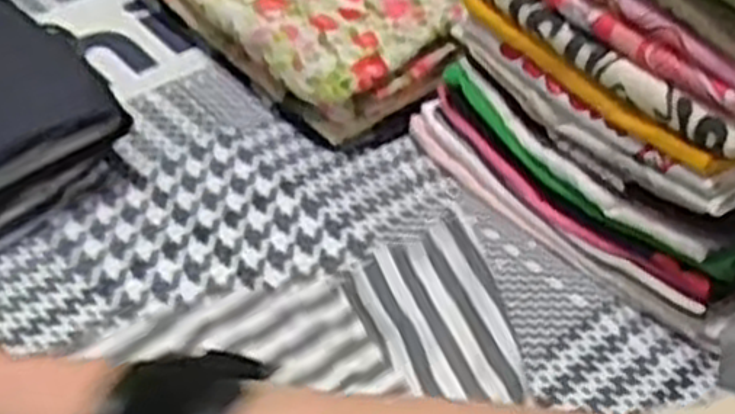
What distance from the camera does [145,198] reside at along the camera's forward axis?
80.8 centimetres

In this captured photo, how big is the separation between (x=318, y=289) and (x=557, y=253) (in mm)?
168

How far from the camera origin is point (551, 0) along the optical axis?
0.71 meters

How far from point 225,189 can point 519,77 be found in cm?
22.2

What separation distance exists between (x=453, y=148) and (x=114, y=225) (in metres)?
0.25

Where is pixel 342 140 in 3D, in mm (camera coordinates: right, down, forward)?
(-18, -50, 837)

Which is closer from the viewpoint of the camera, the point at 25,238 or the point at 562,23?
the point at 562,23

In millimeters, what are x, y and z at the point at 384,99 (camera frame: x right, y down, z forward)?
(13, -80, 835)

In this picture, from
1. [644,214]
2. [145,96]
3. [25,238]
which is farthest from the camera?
[145,96]

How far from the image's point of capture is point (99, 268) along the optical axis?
757 millimetres

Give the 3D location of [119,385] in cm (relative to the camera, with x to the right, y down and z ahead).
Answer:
(-6.4, 4.6, 30.3)

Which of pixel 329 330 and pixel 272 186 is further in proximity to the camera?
pixel 272 186

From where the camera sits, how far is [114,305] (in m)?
0.73

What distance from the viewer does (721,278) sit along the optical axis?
2.216 ft

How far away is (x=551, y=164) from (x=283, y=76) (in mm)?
216

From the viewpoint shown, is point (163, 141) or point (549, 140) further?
point (163, 141)

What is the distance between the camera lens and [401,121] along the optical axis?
0.85 metres

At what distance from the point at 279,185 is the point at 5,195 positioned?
0.592ft

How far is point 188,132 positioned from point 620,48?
343mm

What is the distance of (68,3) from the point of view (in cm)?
97.2

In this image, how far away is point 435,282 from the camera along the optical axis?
722 millimetres

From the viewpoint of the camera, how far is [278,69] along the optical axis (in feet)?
2.76

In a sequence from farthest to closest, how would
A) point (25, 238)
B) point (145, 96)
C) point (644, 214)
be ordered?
point (145, 96) → point (25, 238) → point (644, 214)
